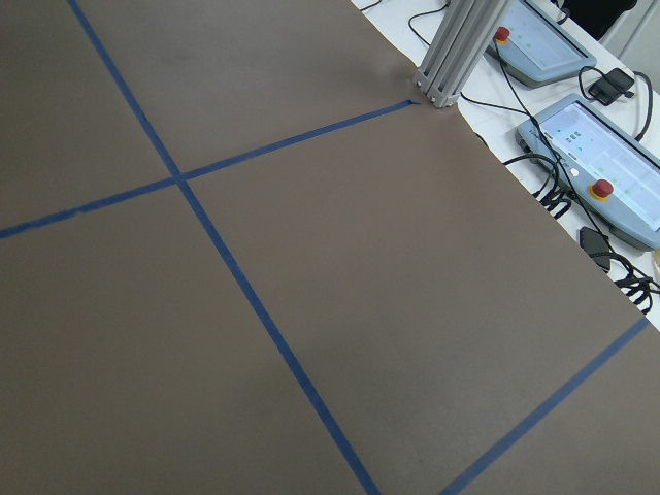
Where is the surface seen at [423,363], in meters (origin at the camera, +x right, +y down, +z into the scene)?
(0.090, 0.115, 0.464)

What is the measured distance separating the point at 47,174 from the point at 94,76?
0.492 feet

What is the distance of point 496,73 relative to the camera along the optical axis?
958 millimetres

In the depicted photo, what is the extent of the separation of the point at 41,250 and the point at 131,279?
8.4 cm

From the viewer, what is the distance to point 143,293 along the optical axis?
432mm

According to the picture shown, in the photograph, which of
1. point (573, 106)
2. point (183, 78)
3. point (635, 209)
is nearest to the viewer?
point (183, 78)

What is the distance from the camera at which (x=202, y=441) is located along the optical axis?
14.99 inches

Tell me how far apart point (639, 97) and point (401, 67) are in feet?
2.202

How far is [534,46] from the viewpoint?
1004mm

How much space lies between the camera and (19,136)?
1.597 ft

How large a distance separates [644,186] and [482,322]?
540 millimetres

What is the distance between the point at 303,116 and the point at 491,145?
388 mm

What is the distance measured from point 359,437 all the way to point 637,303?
0.463m

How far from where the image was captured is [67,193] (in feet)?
1.531

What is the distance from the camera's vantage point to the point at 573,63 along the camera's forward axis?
1000 millimetres

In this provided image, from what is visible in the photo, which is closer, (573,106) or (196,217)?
(196,217)

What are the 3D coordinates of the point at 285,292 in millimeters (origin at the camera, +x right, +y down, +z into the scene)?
(-45, 46, 468)

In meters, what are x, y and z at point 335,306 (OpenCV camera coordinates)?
(0.004, 0.061, 0.474)

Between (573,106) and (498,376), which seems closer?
(498,376)

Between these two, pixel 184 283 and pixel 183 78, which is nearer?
pixel 184 283

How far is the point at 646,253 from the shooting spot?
77.8cm

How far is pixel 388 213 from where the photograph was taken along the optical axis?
1.817ft

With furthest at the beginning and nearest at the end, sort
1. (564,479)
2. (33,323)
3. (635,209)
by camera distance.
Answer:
(635,209) > (564,479) > (33,323)
